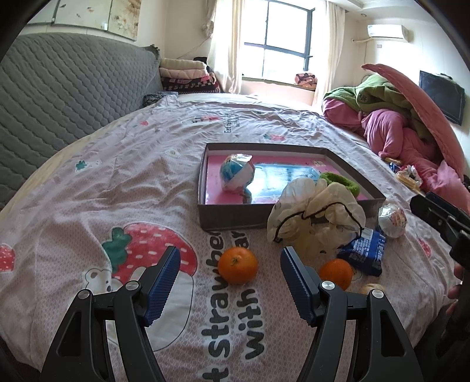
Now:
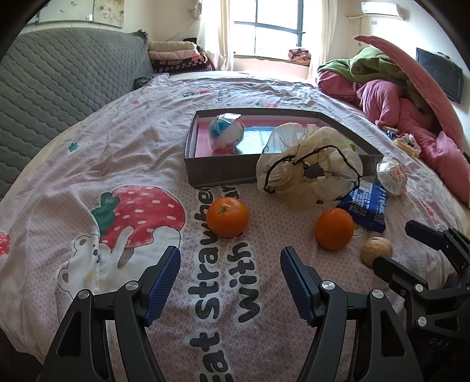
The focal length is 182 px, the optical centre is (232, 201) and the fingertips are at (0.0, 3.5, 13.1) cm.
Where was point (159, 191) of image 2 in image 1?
[172, 234]
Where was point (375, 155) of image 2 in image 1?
[378, 199]
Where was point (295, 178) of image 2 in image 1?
[302, 230]
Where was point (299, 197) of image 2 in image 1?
[305, 248]
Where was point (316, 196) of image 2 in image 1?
[320, 246]
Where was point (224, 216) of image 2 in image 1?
[235, 268]
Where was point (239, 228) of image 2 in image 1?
[249, 277]
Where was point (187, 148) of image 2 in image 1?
[199, 191]
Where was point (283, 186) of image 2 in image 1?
[291, 238]
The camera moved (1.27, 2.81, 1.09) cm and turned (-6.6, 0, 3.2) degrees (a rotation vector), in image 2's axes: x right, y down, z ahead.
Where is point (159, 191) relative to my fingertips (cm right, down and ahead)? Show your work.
Match in image 1: (172, 234)
Lens distortion: too large to triangulate
Depth by eye: about 18.5 cm
Right of the camera: about -7.8 cm
Down from the camera: about -1.1 cm
Offset = (right, down, depth) - fingertips = (-7.8, -1.1, 18.5) - (0.0, 3.5, 13.1) = (-7.8, -4.6, 5.4) cm
Would the fingertips close on that exact spot? no
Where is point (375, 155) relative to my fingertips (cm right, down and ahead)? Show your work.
Match in image 1: (378, 199)
Lens distortion: too large to triangulate
Depth by eye: about 20.7 cm
Right of the camera: about 21.9 cm
Down from the camera: about -7.0 cm
Offset = (right, down, depth) - fingertips = (21.9, -7.0, 20.7) - (0.0, 3.5, 13.1) = (21.9, -10.5, 7.6) cm
Would the fingertips close on that exact spot? no
